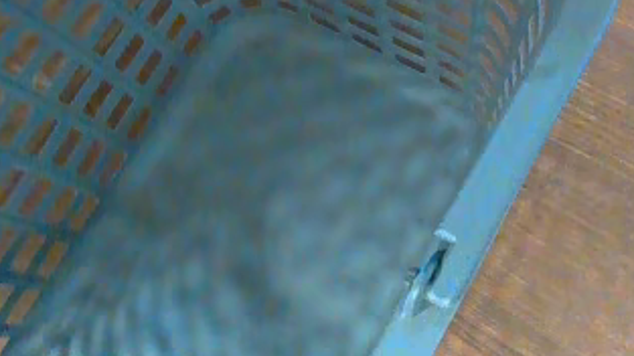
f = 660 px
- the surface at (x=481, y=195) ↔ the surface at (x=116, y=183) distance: 37.0 cm
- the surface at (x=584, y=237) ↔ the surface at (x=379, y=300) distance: 15.4 cm
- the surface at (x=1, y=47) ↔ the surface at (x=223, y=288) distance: 20.6 cm
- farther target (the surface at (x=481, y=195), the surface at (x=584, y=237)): The surface at (x=584, y=237)
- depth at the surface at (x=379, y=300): 44.7 cm
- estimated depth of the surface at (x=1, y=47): 36.4 cm
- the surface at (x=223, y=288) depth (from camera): 47.8 cm
